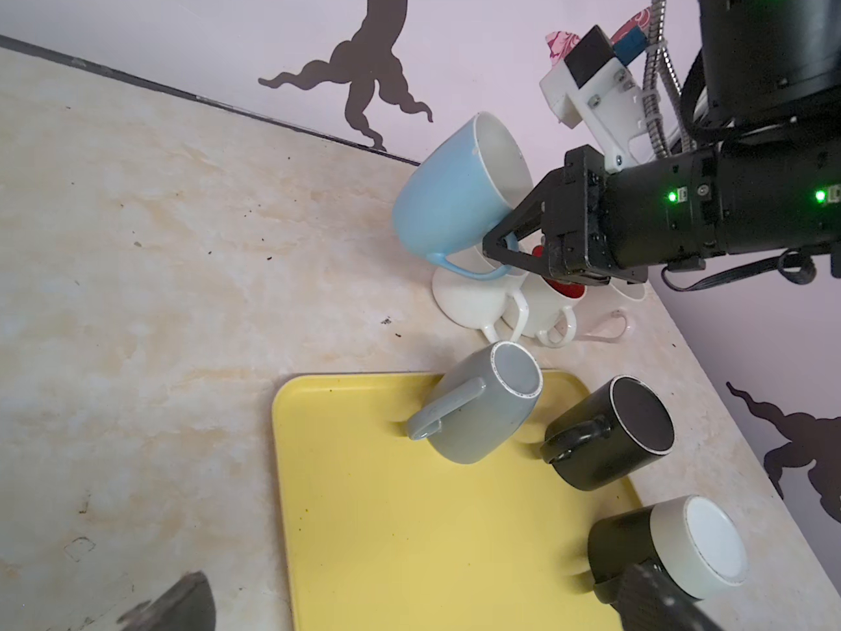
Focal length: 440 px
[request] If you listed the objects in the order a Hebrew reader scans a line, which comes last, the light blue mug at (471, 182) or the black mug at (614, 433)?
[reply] the light blue mug
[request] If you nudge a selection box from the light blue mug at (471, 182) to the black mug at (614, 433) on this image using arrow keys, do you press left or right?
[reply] right
